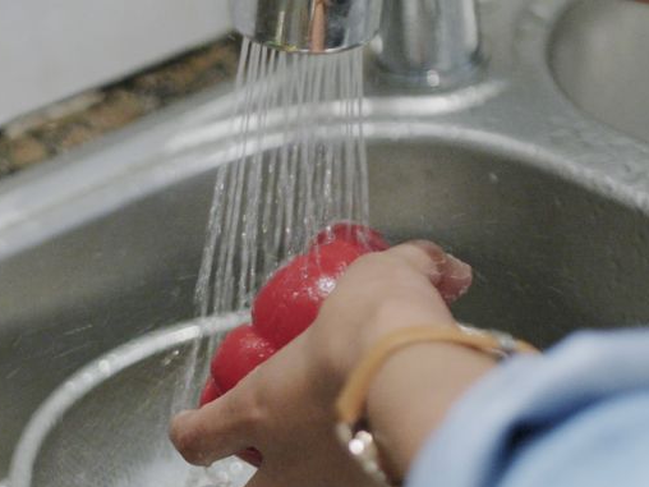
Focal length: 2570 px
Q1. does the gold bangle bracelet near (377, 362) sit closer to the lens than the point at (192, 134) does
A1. Yes

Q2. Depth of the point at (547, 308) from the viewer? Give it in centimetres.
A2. About 123 cm

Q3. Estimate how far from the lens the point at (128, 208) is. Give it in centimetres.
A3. About 123 cm

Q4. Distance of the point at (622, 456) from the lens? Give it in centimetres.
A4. About 67 cm

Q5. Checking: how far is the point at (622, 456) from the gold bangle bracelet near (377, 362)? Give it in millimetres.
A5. About 98 mm

